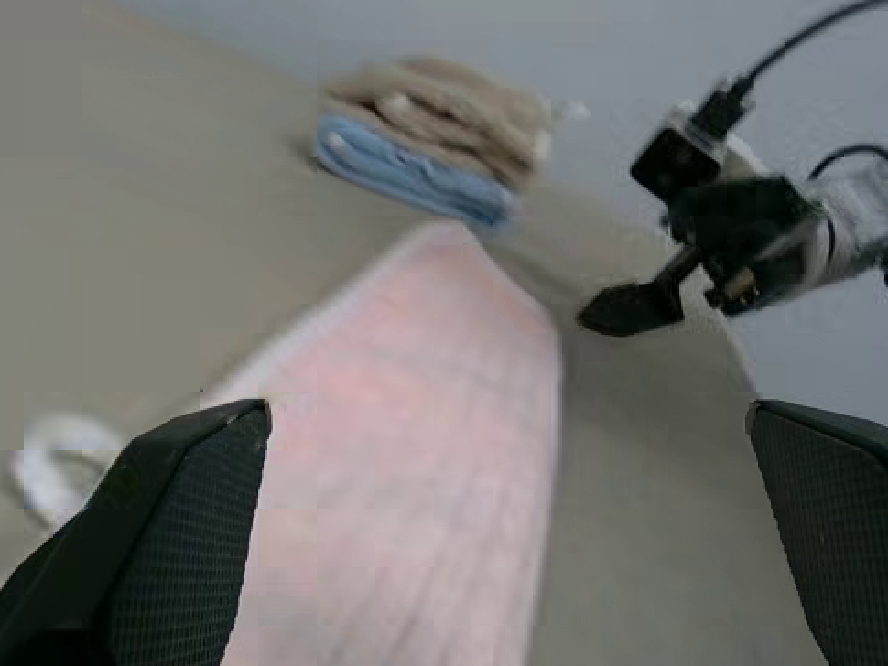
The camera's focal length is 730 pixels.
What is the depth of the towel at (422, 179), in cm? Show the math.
Physical size ≈ 14.0 cm
Edges: (317, 135), (507, 216)
Size in the image = √((507 - 317)² + (216 - 135)²) = 207 px
Depth = focal length · physical size / size in the image = 730 · 14.0 / 207 = 49.4 cm
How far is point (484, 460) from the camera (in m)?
0.27
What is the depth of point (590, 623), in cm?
22.9
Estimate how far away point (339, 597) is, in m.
0.20
